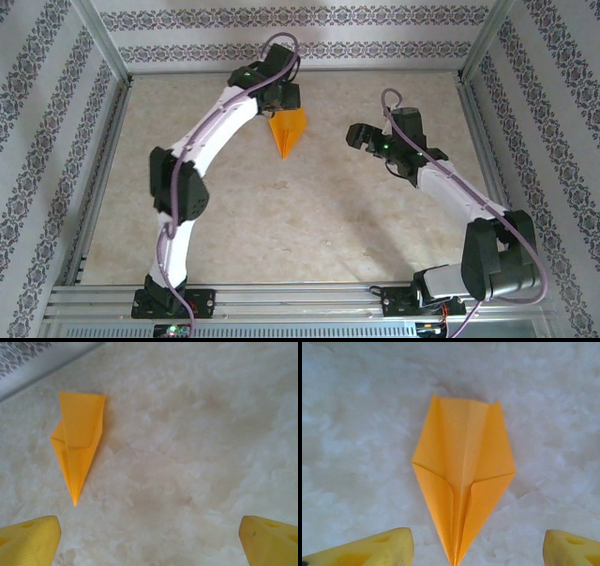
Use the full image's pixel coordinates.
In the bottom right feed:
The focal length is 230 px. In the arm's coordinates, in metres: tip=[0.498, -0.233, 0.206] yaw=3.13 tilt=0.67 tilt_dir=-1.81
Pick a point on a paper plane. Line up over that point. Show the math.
Paper plane: pixel (463, 470)
Going straight down, the gripper lands at: (452, 515)
Gap right in the image ≈ 0.010 m
Gap up in the image ≈ 0.049 m
Image right, in the arm's axes = (cos(yaw), sin(yaw)) = (cos(3.13), sin(3.13)) = (-1.000, 0.012)
Image up, in the arm's axes = (-sin(yaw), cos(yaw)) = (-0.012, -1.000)
Move = gap right * image right + gap up * image up = 0.010 * (-1.000, 0.012) + 0.049 * (-0.012, -1.000) = (-0.011, -0.049) m
Goal = tip + move = (0.498, -0.233) + (-0.011, -0.049) = (0.487, -0.282) m
Length of the move = sqrt((-0.011)^2 + (-0.049)^2) = 0.050 m
Lined up to begin with (within 0.02 m)? 0.050 >= 0.02, so no
